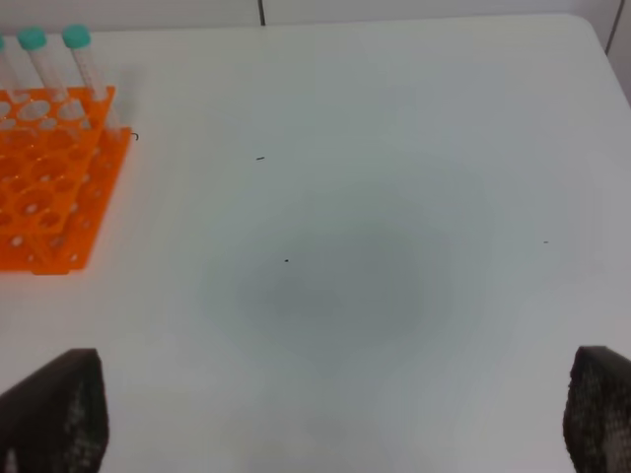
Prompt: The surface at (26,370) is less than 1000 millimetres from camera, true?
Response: Yes.

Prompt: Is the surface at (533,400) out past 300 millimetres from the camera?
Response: Yes.

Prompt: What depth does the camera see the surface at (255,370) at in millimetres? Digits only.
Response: 407

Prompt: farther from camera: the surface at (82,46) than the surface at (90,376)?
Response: Yes.

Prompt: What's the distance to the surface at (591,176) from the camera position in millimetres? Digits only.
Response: 513

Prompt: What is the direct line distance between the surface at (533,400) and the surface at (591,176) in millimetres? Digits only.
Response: 225

